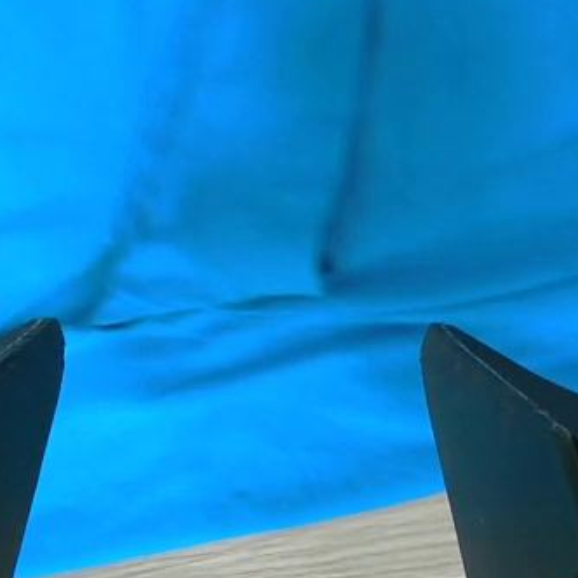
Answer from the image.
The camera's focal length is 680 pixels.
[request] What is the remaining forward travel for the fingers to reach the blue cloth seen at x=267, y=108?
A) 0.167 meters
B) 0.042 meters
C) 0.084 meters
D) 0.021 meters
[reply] C) 0.084 meters
